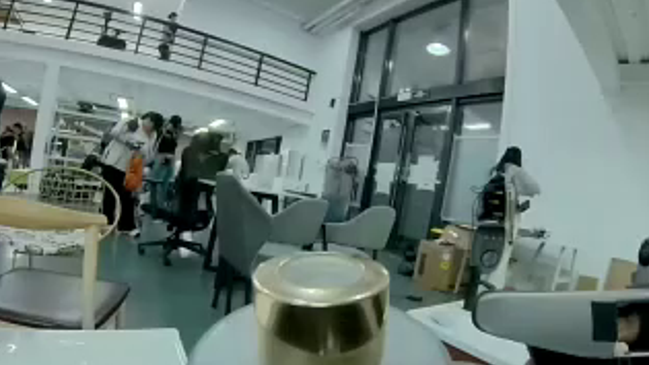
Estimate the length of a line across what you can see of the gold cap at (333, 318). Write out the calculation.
Actual size ≈ 2.5 cm
Edges: (258, 318), (386, 318)
Size in the image = 386 - 258 = 128 px
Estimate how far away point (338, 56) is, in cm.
609.9
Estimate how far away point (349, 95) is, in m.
6.112
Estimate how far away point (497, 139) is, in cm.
378.5
